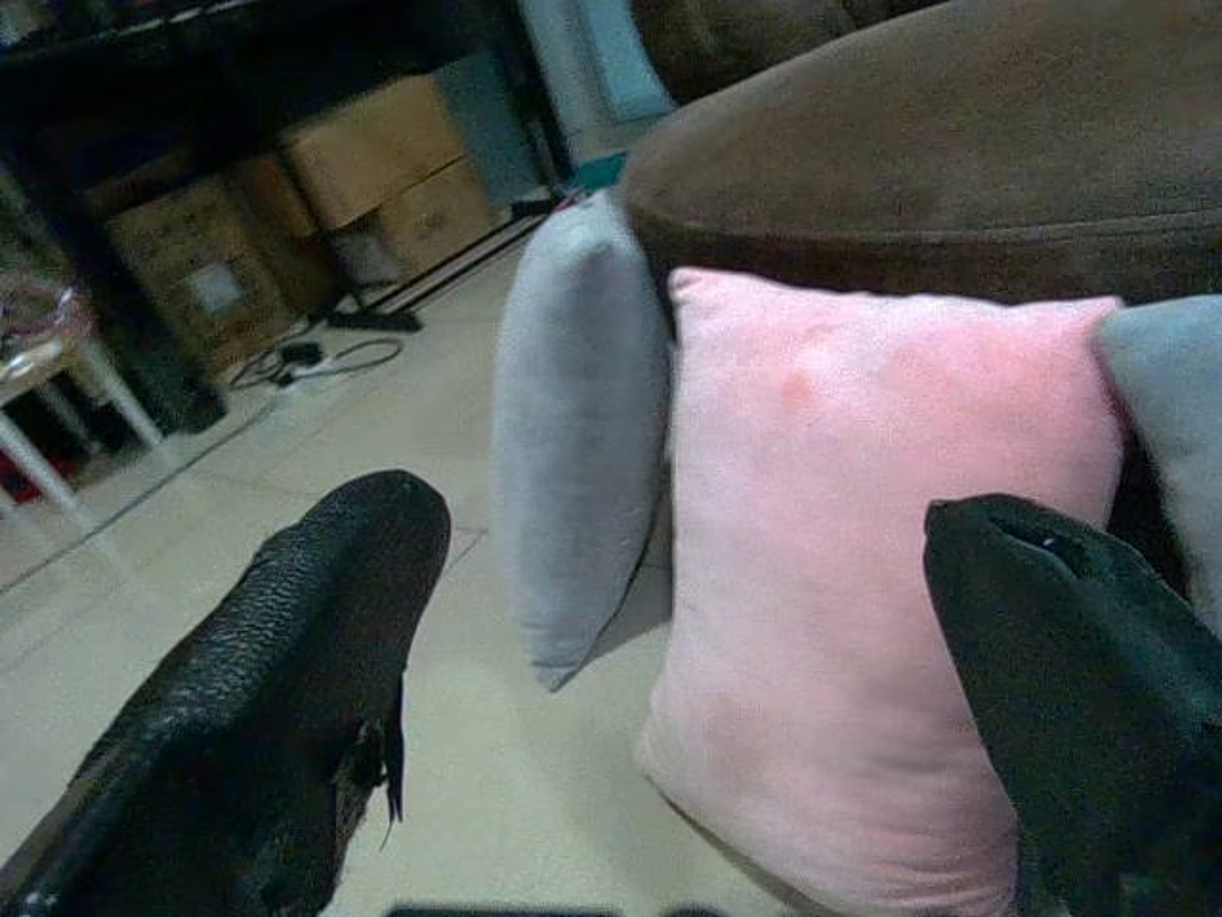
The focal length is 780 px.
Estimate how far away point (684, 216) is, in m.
0.56
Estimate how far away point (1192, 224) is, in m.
0.34
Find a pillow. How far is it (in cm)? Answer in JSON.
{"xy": [583, 363], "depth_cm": 60.0}
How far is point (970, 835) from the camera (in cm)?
40.3
